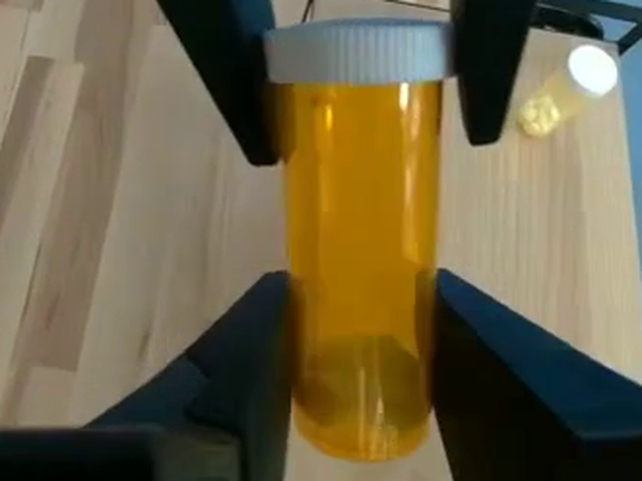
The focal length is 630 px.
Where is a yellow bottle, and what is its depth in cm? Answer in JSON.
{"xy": [582, 82], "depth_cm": 31.0}
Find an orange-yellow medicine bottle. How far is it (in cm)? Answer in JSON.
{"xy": [357, 70], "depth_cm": 8.2}
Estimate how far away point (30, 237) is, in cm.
44.3
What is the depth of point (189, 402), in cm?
6.3
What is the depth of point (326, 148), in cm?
8.7
